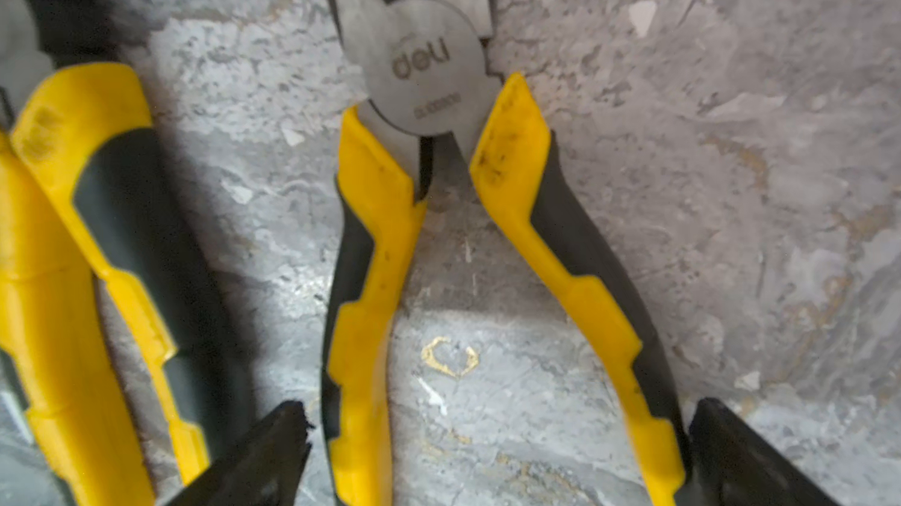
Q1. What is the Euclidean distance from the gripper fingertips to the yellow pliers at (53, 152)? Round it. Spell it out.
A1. four inches

